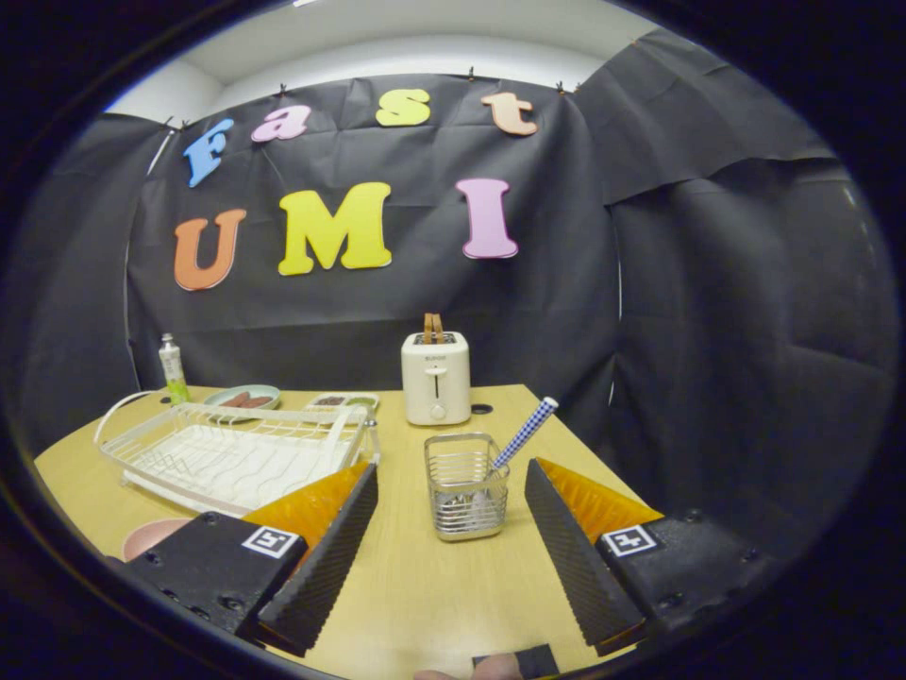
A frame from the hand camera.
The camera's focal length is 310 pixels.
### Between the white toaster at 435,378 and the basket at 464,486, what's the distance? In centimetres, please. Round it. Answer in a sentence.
The actual distance between the white toaster at 435,378 and the basket at 464,486 is close to 30 cm.

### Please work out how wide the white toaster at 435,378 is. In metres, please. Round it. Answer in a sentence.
Side to side, the width of the white toaster at 435,378 is about 0.12 m.

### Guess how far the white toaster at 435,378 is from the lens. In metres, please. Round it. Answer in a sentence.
Looking through the camera, the white toaster at 435,378 is about 0.52 m away.

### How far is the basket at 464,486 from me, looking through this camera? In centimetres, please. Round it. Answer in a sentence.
Seen from the camera, the basket at 464,486 lies at a depth of 23 cm.

